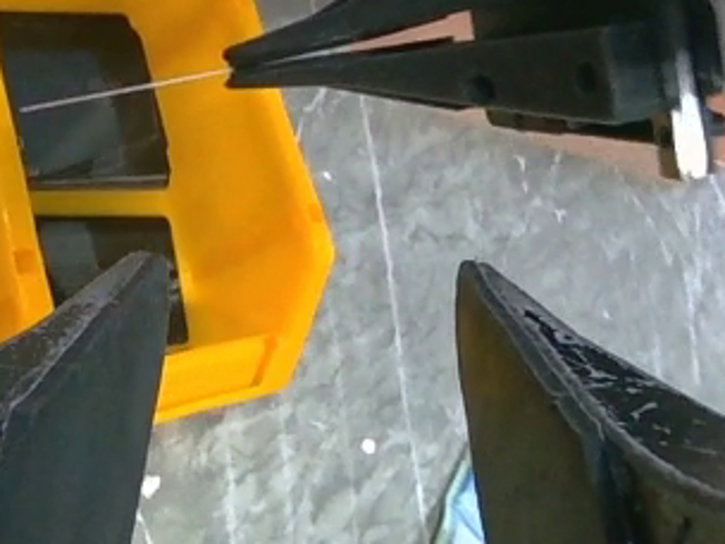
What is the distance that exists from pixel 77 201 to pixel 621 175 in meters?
0.418

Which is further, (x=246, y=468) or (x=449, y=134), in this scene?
(x=449, y=134)

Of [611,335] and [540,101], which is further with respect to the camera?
[540,101]

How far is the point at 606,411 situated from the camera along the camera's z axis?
10.1 cm

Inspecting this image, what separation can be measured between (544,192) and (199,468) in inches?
12.09

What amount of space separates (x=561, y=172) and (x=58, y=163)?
1.196 ft

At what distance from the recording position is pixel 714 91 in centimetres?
20.7

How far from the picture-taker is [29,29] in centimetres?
34.4

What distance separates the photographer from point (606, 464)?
3.64 inches

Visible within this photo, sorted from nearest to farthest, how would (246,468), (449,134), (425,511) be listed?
(246,468) → (425,511) → (449,134)

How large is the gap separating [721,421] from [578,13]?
13.6cm

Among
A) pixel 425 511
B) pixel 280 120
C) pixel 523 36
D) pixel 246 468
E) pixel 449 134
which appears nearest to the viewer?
pixel 523 36

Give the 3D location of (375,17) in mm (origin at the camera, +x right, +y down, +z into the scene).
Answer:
(3, -65, 236)

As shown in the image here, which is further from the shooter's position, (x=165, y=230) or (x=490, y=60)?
(x=165, y=230)

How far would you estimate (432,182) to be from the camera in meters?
0.516

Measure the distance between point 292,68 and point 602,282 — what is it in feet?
1.281

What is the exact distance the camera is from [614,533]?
3.46 inches

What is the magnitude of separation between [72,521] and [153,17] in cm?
29.8

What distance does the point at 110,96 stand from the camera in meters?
0.356

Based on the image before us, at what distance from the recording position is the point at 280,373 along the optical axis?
36.2cm

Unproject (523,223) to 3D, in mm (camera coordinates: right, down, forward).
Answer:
(96, -30, 562)

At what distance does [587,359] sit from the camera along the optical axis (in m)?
0.119

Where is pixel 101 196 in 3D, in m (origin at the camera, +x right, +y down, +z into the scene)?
(-0.105, -0.030, 0.369)
